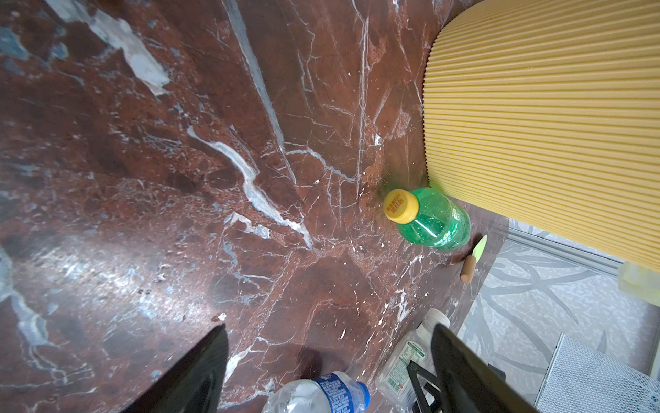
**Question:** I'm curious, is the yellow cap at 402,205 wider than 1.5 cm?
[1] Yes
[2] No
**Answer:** [1] Yes

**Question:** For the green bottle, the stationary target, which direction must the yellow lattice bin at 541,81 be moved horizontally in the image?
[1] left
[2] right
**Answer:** [1] left

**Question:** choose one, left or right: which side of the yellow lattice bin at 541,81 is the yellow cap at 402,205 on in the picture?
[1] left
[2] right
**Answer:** [1] left

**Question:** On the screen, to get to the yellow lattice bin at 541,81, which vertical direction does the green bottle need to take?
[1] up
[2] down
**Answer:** [1] up

